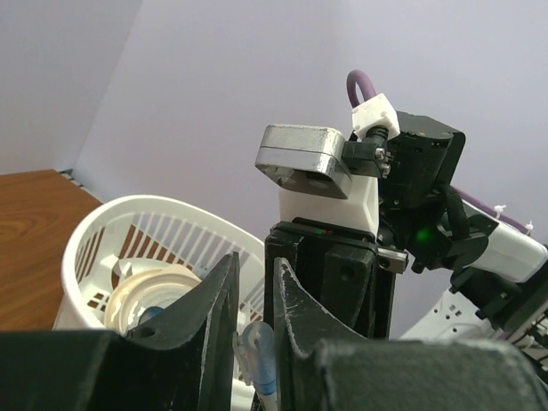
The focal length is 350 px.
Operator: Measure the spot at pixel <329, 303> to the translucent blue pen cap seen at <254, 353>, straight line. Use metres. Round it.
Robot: 0.08 metres
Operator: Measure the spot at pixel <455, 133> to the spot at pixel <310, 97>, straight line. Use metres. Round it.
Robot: 0.52 metres
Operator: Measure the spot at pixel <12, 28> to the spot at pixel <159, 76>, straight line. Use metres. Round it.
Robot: 0.28 metres
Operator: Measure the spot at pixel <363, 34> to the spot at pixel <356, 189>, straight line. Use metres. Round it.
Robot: 0.61 metres
